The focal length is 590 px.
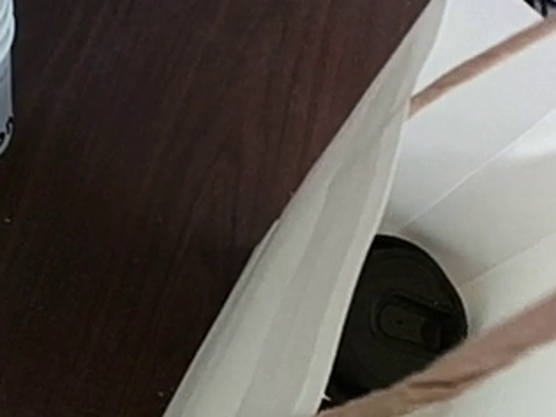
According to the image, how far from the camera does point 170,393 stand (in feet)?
1.16

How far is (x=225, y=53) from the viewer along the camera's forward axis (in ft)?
1.51

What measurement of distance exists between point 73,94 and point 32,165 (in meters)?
0.06

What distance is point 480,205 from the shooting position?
256 millimetres

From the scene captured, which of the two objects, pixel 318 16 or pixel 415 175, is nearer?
pixel 415 175

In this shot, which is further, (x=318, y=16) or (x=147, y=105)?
(x=318, y=16)

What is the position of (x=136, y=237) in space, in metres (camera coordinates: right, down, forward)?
(-0.093, 0.020, 0.384)

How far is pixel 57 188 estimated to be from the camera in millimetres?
382

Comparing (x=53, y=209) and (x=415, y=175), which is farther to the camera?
(x=53, y=209)

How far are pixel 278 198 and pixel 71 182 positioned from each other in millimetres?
145

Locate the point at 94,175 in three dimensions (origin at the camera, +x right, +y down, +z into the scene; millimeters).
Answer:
(-125, -21, 392)

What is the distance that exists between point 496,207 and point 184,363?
8.34 inches

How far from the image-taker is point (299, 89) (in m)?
0.47

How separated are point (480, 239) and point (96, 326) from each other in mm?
232

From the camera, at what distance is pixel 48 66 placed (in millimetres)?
415

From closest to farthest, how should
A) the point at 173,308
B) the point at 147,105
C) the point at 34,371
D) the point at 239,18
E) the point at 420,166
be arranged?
the point at 420,166
the point at 34,371
the point at 173,308
the point at 147,105
the point at 239,18

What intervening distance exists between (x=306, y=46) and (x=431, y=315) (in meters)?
0.28

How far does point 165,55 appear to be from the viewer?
1.464ft

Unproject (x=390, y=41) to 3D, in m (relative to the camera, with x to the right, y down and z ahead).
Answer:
(0.103, -0.150, 0.516)

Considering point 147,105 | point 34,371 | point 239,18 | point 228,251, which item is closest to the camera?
point 34,371

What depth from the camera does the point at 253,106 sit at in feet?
1.47

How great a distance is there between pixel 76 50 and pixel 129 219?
145mm

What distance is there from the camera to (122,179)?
1.303 ft
